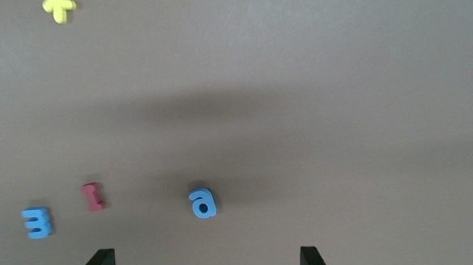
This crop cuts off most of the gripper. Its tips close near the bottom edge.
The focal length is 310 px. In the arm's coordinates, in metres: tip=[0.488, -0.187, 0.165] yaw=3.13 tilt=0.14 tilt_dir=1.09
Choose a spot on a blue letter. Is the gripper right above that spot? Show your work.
Blue letter: pixel (202, 203)
Where the gripper would land: (227, 157)
Offset right in the picture ≈ -0.028 m
Offset up in the picture ≈ -0.049 m
Picture right, in the arm's axes = (cos(yaw), sin(yaw)) = (cos(3.13), sin(3.13)) = (-1.000, 0.012)
Picture up, in the arm's axes = (-sin(yaw), cos(yaw)) = (-0.012, -1.000)
Move = offset right × picture right + offset up × picture up = -0.028 × (-1.000, 0.012) + (-0.049) × (-0.012, -1.000) = (0.029, 0.049) m
Goal = tip + move = (0.488, -0.187) + (0.029, 0.049) = (0.517, -0.138) m
Distance to move = √(0.029² + 0.049²) = 0.057 m
Lined up (within 0.02 m)? 0.057 ≥ 0.02, so no
